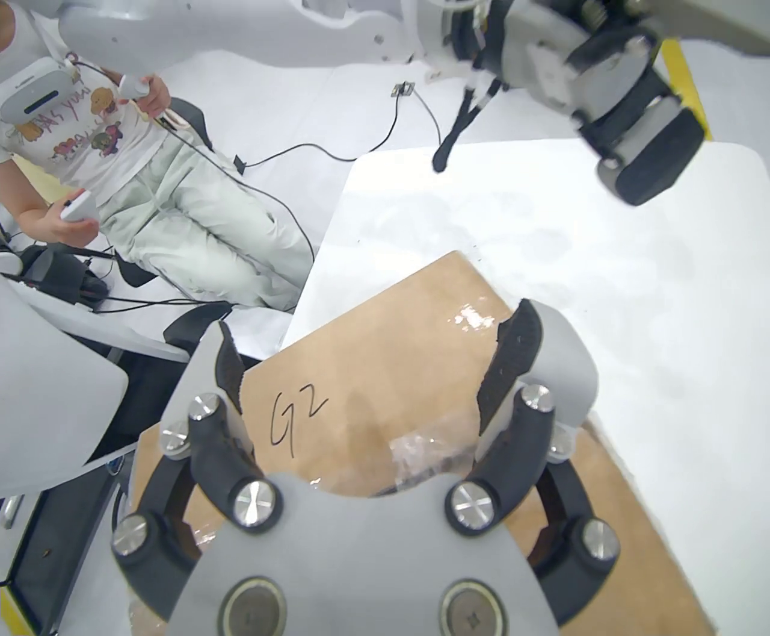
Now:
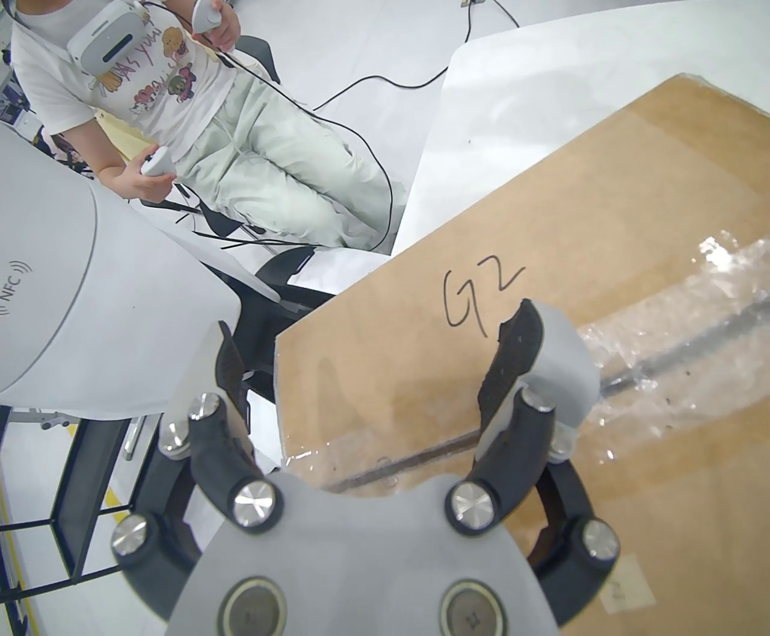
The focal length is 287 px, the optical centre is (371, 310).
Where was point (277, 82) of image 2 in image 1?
[207, 146]
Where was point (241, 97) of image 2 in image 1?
[168, 159]
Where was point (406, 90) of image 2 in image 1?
[340, 161]
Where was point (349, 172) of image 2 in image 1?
[270, 239]
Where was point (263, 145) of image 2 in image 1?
[187, 204]
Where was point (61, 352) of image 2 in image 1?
out of view
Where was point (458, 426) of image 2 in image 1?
hidden
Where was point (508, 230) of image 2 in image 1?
[325, 364]
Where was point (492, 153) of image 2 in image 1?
[375, 254]
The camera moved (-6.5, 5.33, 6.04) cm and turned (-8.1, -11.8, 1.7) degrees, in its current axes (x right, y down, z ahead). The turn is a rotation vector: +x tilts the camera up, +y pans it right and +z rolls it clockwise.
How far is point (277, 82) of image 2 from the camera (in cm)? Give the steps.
In image 1: (207, 146)
Lens distortion: too large to triangulate
Depth by eye ≈ 79.3 cm
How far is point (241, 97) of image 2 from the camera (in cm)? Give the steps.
In image 1: (168, 159)
Lens distortion: too large to triangulate
Depth by eye ≈ 70.2 cm
